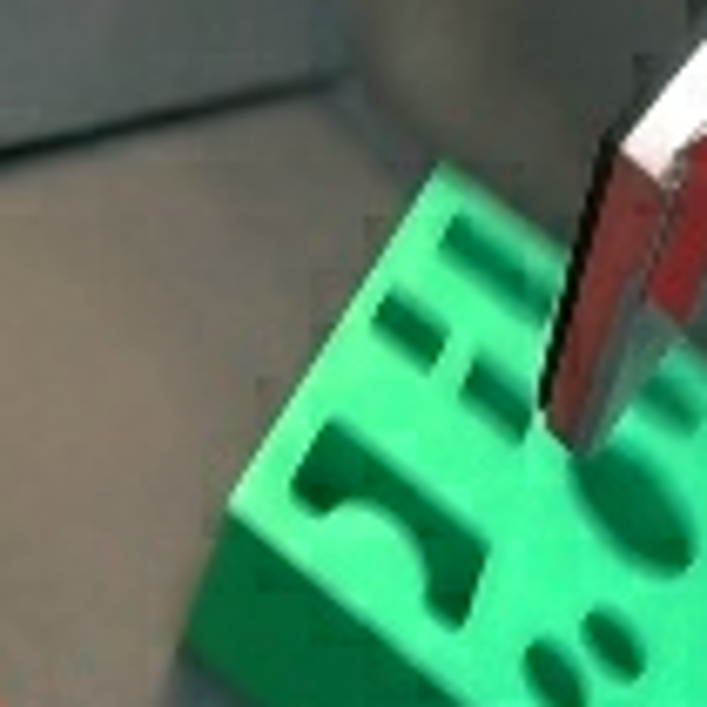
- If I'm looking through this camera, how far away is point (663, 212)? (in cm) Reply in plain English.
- Point (663, 212) lies at roughly 11.2 cm from the camera.
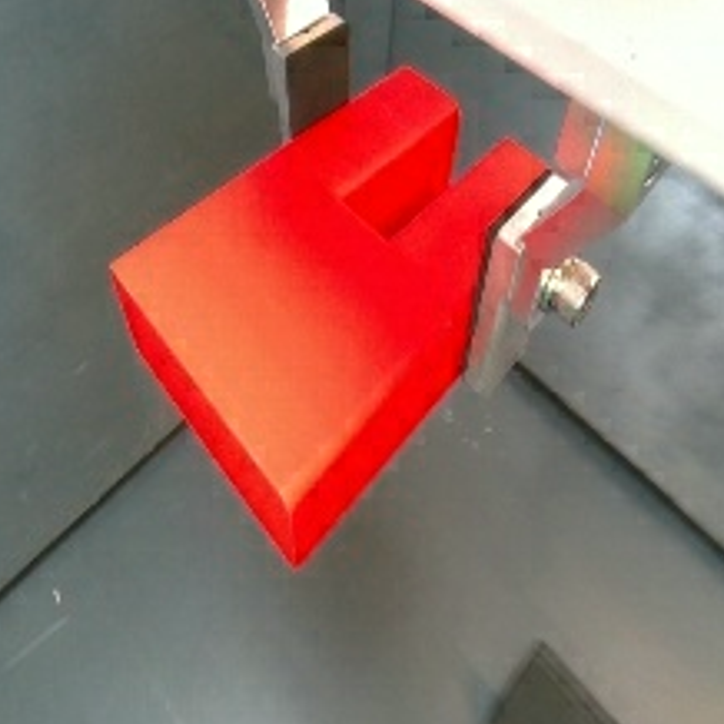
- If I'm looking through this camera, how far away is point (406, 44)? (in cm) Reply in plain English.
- Point (406, 44) lies at roughly 37.7 cm from the camera.
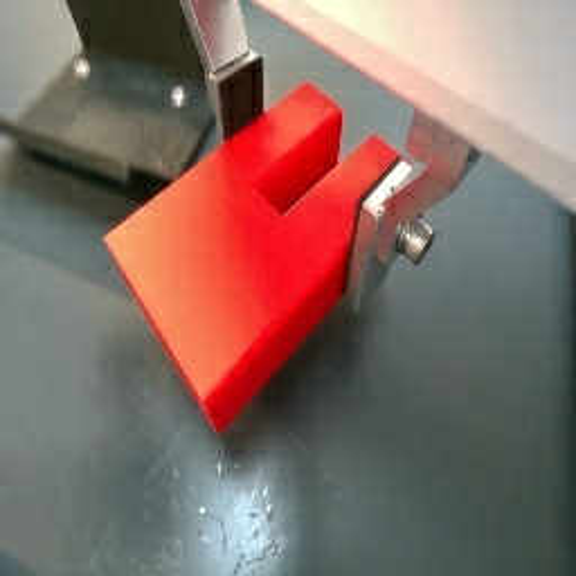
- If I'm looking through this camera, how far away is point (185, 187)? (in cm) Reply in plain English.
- Point (185, 187) lies at roughly 14.3 cm from the camera.
